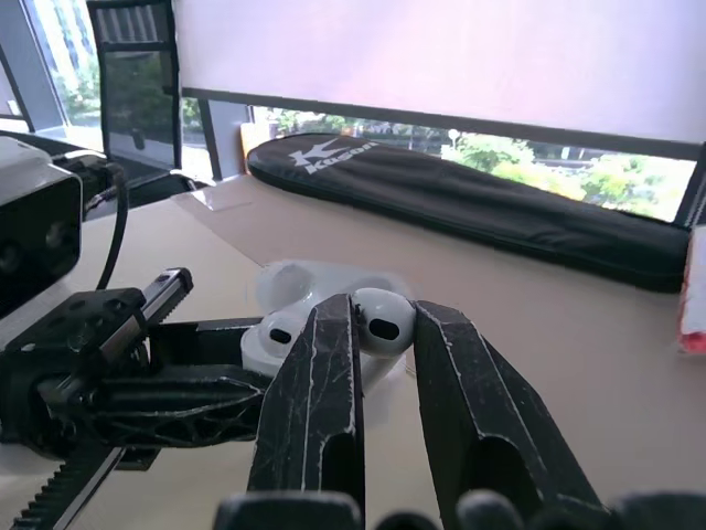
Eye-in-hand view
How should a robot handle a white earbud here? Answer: Grip it gently by its smooth outer shell, without squeezing hard or pressing on the dark mesh opening.
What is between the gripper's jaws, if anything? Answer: A white earbud is between the gripper's black jaws.
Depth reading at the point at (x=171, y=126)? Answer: about 1301 mm
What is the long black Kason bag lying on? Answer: The long black bag is lying on the table.
